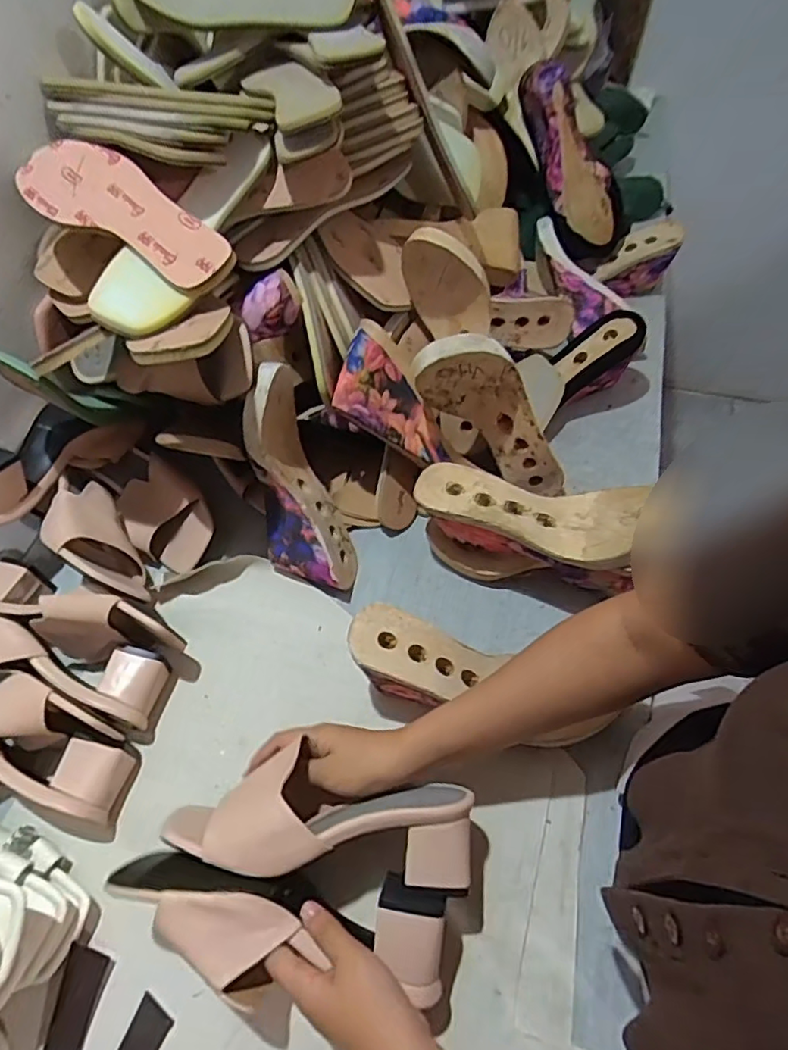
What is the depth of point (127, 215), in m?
0.51
